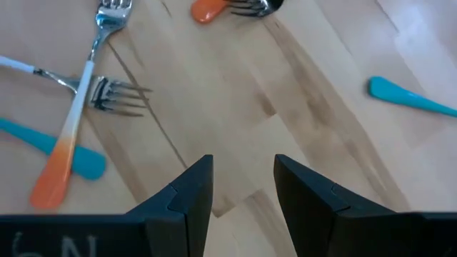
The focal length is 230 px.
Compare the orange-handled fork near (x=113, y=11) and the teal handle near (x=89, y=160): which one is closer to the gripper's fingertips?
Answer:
teal handle
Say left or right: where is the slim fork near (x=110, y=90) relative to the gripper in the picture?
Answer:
left
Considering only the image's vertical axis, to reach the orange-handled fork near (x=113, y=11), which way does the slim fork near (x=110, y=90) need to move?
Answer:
up
